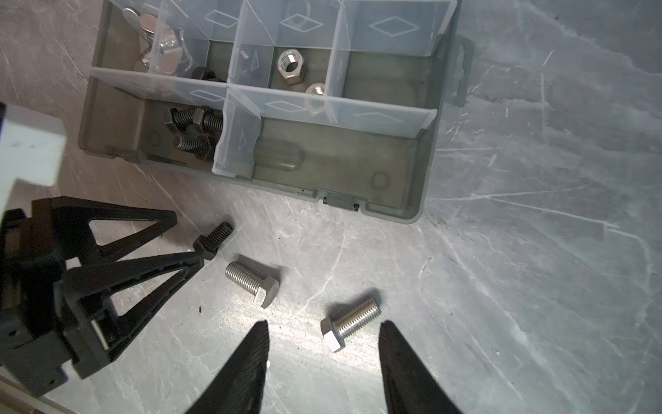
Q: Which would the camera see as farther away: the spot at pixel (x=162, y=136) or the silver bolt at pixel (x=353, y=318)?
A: spot at pixel (x=162, y=136)
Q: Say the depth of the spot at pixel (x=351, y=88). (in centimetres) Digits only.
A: 20.9
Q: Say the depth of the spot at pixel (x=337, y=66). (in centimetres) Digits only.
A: 17.2
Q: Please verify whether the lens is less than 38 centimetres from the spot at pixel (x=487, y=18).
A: yes
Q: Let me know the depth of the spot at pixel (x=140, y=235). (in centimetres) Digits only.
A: 21.5
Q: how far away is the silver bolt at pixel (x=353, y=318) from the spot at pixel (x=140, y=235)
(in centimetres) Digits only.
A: 20.5
